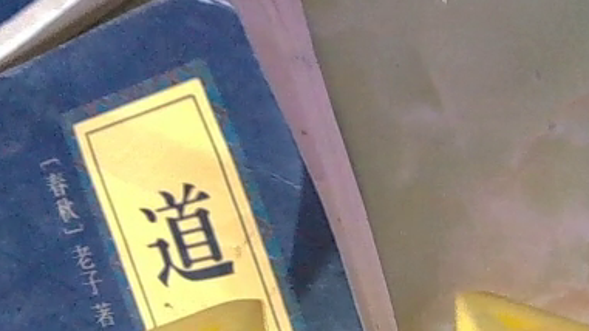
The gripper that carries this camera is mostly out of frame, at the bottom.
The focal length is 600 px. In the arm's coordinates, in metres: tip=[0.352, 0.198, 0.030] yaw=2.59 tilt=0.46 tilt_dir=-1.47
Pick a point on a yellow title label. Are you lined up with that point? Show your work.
Yellow title label: at (144, 195)
Where the gripper would land: (363, 316)
Error right in the picture ≈ -0.037 m
Error up in the picture ≈ 0.018 m
Picture right, in the arm's axes = (cos(yaw), sin(yaw)) = (cos(2.59), sin(2.59)) = (-0.852, 0.524)
Picture up, in the arm's axes = (-sin(yaw), cos(yaw)) = (-0.524, -0.852)
Move = error right × picture right + error up × picture up = -0.037 × (-0.852, 0.524) + 0.018 × (-0.524, -0.852) = (0.022, -0.035) m
Target = tip + move = (0.352, 0.198) + (0.022, -0.035) = (0.374, 0.163) m
Distance to move = √(0.022² + (-0.035)²) = 0.041 m
Lined up (within 0.02 m)? 0.041 ≥ 0.02, so no
